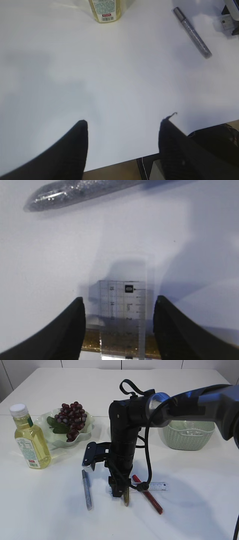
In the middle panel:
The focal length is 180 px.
Left or right of the gripper: the gold glitter glue tube at (92, 340)?

Left.

Estimate the vertical offset, in the gripper's frame, from the end-effector axis to the gold glitter glue tube at (92, 340). I need it in mm.

Down: 28 millimeters.

